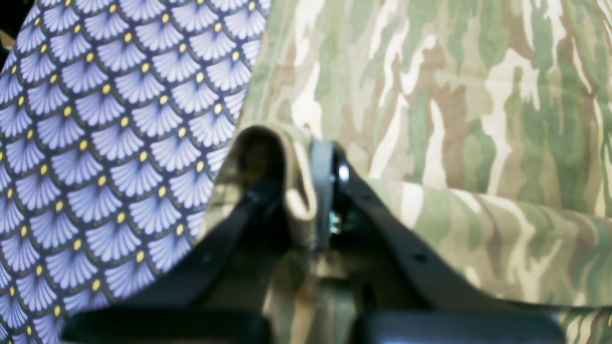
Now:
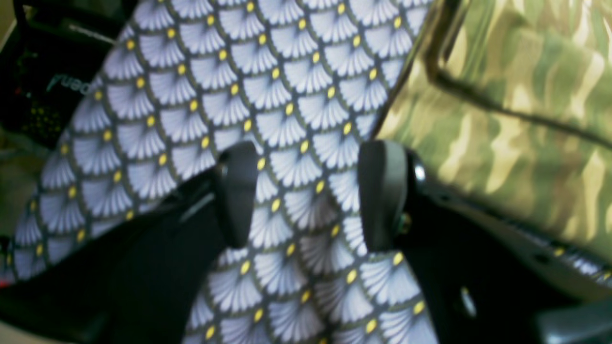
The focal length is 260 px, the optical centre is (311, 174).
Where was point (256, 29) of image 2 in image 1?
[48, 191]
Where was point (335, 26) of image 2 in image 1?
[136, 173]
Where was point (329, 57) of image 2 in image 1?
[131, 212]
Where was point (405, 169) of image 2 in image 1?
moved
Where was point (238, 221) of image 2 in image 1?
on the gripper
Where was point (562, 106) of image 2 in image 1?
hidden
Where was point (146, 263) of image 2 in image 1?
on the gripper
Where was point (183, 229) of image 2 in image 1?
on the gripper
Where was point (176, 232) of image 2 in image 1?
on the gripper
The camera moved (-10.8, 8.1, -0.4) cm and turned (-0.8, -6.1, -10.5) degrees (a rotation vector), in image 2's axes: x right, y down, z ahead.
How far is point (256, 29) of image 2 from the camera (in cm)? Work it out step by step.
In image 1: (48, 191)
Lens distortion: small
With the camera's turn undone = (48, 191) rotated by (0.8, 6.1, 10.5) degrees = (100, 145)
Disparity in x = 100 - 256 = -156 px
Pixels from centre = 100 - 311 = -211 px
Depth = (focal length · move right - pixels from centre · move ahead) / disparity = (260 · (-10.8) - (-211) · (-0.4)) / (-156) = (-2808 - 84.4) / (-156) = -2892.4 / (-156) = 18.5 cm
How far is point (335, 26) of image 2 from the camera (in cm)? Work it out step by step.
In image 1: (136, 173)
Lens distortion: small
With the camera's turn undone = (136, 173) rotated by (0.8, 6.1, 10.5) degrees = (177, 142)
Disparity in x = 177 - 335 = -158 px
Pixels from centre = 177 - 311 = -134 px
Depth = (focal length · move right - pixels from centre · move ahead) / disparity = (260 · (-10.8) - (-134) · (-0.4)) / (-158) = (-2808 - 53.6) / (-158) = -2861.6 / (-158) = 18.1 cm
